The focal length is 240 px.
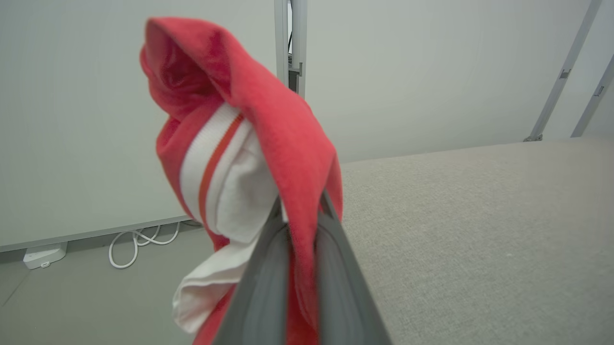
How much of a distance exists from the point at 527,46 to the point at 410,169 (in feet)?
2.616

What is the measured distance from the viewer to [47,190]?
0.555 meters

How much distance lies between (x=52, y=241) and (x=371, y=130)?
3.251 ft

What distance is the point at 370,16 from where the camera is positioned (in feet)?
1.894

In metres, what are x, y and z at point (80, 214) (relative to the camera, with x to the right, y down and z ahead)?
(-0.605, 0.117, 0.609)

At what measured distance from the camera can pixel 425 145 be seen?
33.57 inches

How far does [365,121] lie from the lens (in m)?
0.732

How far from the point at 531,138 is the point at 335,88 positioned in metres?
1.000

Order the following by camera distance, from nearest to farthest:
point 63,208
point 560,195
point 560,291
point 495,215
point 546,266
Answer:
1. point 560,291
2. point 546,266
3. point 495,215
4. point 560,195
5. point 63,208

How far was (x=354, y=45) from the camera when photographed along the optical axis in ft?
1.984

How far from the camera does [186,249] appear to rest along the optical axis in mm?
697

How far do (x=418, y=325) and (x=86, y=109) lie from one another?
2.325ft

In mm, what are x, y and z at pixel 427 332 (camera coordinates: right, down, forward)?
(98, 129, 182)

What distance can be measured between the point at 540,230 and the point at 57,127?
0.884 meters

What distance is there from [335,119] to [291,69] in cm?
19.4

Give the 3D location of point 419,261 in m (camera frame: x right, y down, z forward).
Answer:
(0.118, 0.093, 0.238)

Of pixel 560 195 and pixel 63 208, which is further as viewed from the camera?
pixel 63 208

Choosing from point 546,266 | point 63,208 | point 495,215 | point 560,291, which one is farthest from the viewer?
point 63,208

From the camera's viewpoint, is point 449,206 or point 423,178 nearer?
point 449,206

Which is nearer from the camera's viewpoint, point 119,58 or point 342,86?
point 119,58

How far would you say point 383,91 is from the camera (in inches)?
27.37

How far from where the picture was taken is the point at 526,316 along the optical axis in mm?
182

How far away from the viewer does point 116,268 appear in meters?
0.633
